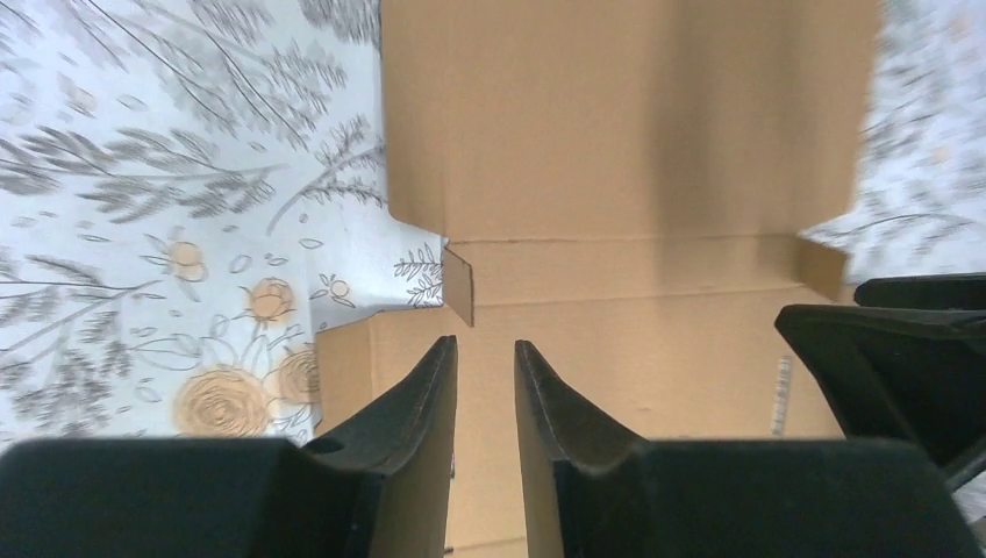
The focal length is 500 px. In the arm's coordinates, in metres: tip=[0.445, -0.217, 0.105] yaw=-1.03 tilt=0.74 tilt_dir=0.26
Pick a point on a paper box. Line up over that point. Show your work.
Paper box: at (628, 140)
Where the gripper would land: (445, 294)
Gap right in the picture ~ 0.087 m
Gap up in the picture ~ 0.071 m
Picture right, in the arm's axes = (cos(yaw), sin(yaw)) = (cos(-1.03), sin(-1.03)) = (0.515, -0.857)
Picture up, in the arm's axes = (-sin(yaw), cos(yaw)) = (0.857, 0.515)
Move = gap right * picture right + gap up * picture up = 0.087 * (0.515, -0.857) + 0.071 * (0.857, 0.515) = (0.106, -0.038) m
New position = tip + move = (0.445, -0.217) + (0.106, -0.038) = (0.551, -0.255) m
Distance to move = sqrt(0.106**2 + (-0.038)**2) = 0.113 m
Already lined up (within 0.02 m)? 0.113 >= 0.02, so no
